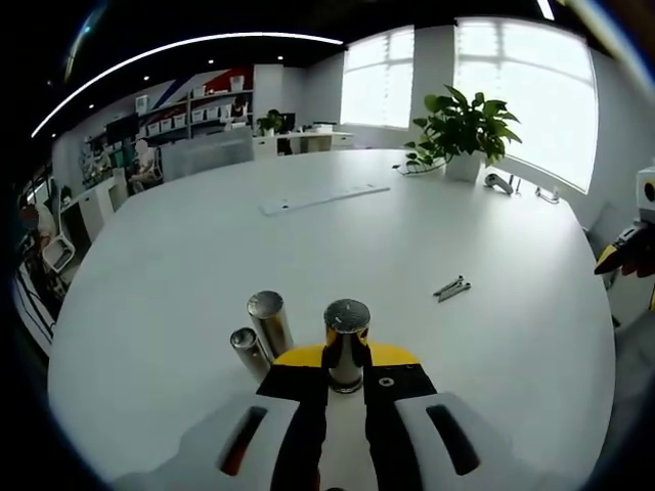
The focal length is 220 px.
[INFO] lens-to-point at <499, 251> distance (cm): 28
[INFO] the point at <412, 191> distance from viewpoint (cm): 49
[INFO] distance camera to the point at <344, 170> (cm): 64
[INFO] the point at <216, 206> depth from viewpoint (cm): 38
[INFO] depth reading for the point at <496, 342> (cm): 15
